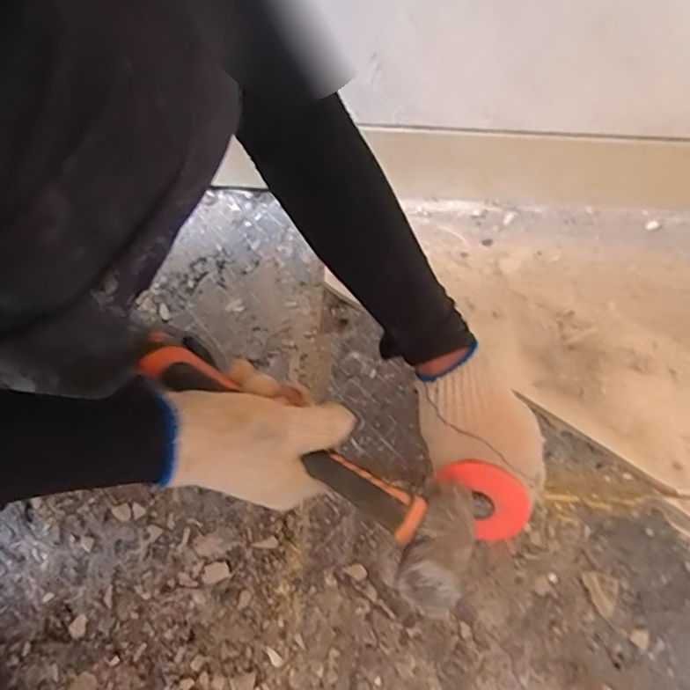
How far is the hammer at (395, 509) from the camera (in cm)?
39.1
